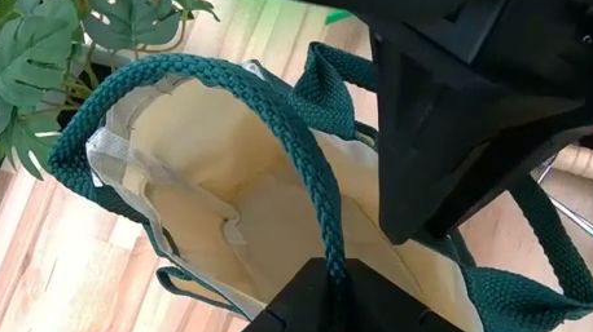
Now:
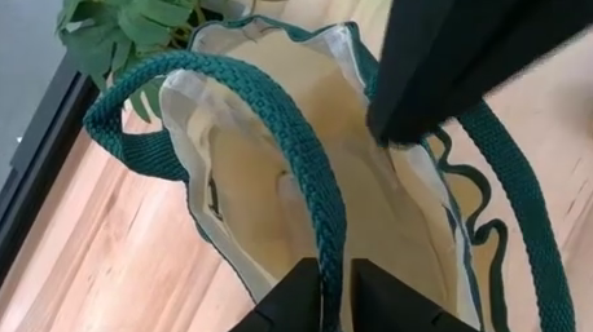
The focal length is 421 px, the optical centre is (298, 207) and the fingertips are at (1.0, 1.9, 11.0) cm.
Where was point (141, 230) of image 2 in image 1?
[58, 288]
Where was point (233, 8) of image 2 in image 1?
[120, 61]
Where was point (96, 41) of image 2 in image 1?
out of view
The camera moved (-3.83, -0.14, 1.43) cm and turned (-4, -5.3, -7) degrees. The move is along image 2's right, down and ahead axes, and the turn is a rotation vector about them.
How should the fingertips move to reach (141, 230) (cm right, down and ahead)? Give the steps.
In image 1: (58, 288)
Lens distortion: small
Without the rotation = (58, 288) rotated by (4, 5.3, 7) degrees = (103, 229)
Parallax in x = 103 - 141 = -38 px
Pixels from centre = 103 - 298 = -195 px
Depth = (focal length * move right - pixels from centre * move ahead) / parallax = (421 * (-3.83) - (-195) * 1.43) / (-38) = (-1612.43 - (-278.85)) / (-38) = -1333.58 / (-38) = 35.1 cm
Right of the camera = (x - centre x) * depth / focal length = (141 - 298) * 35.1 / 421 = -13.1 cm
Down from the camera = (y - centre y) * depth / focal length = (230 - 207) * 35.1 / 421 = 1.9 cm
Offset = (right, down, depth) - fingertips = (-13.1, 1.9, 35.1) - (1.0, 1.9, 11.0) = (-14.1, 0.0, 24.1) cm
Would the fingertips close on that exact spot? no
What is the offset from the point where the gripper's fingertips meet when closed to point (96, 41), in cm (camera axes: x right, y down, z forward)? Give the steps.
In image 1: out of view, so can't triangulate
Depth by eye ~ 23.4 cm
Right of the camera ~ -11.4 cm
Down from the camera ~ -9.3 cm
Offset = (right, down, depth) - fingertips = (-11.4, -9.3, 23.4) - (1.0, 1.9, 11.0) = (-12.4, -11.2, 12.4) cm
Would the fingertips close on that exact spot? no
